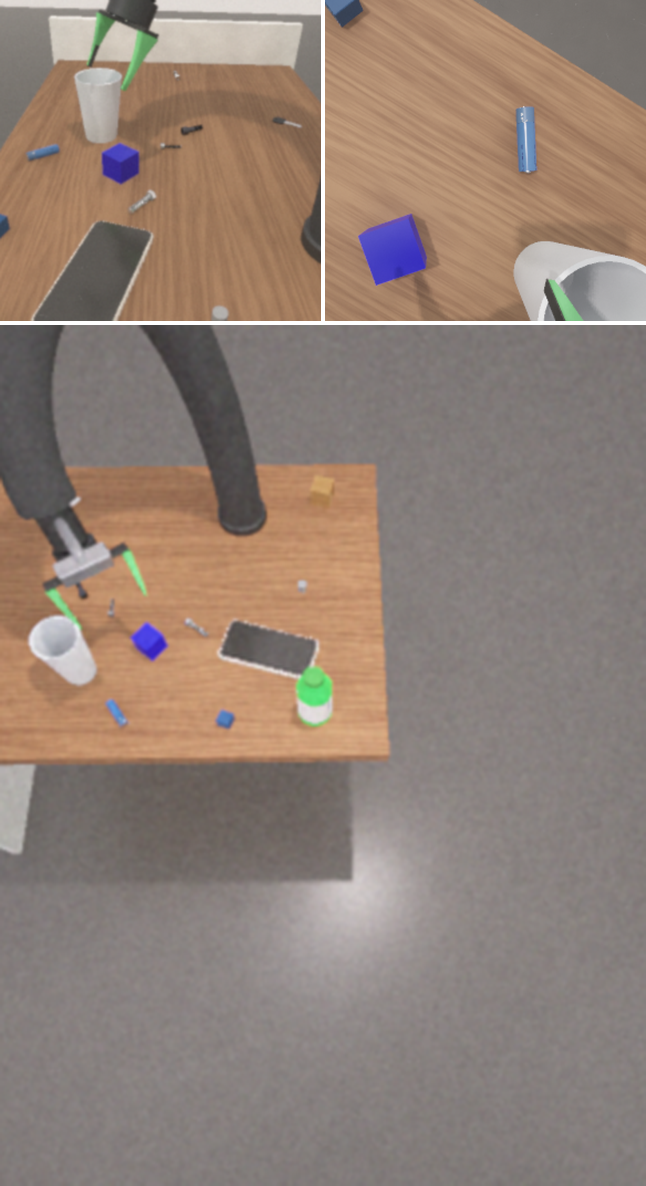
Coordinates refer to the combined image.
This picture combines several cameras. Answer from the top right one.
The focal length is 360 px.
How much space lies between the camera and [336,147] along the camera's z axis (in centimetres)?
28.0

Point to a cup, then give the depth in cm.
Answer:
(603, 302), 25.5 cm

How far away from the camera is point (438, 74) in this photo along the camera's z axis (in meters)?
0.295

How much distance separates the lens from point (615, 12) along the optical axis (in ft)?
3.571

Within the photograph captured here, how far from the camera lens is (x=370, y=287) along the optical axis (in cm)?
27.8

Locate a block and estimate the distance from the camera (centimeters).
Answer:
(393,249), 24.6 centimeters

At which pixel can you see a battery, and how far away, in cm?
[525,138], 28.8 cm

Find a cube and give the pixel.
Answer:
(339, 0)

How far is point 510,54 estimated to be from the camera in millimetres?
304

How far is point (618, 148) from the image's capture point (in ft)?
1.029

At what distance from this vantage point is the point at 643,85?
1.090m
